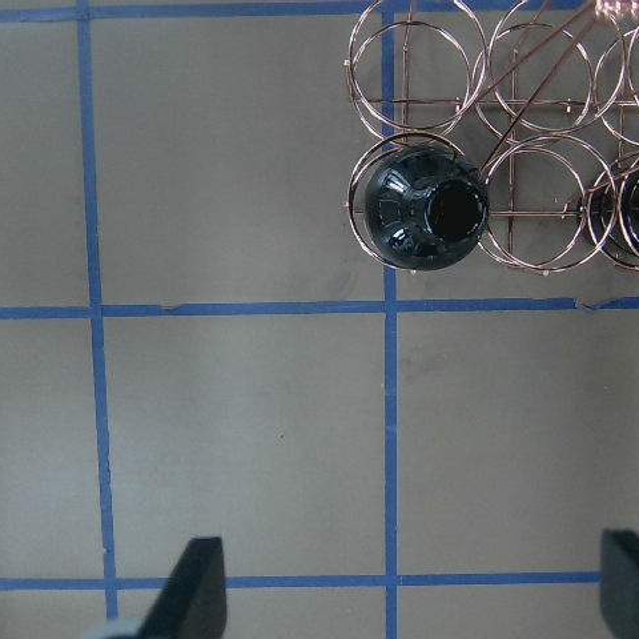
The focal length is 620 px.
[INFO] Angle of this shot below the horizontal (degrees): 82 deg
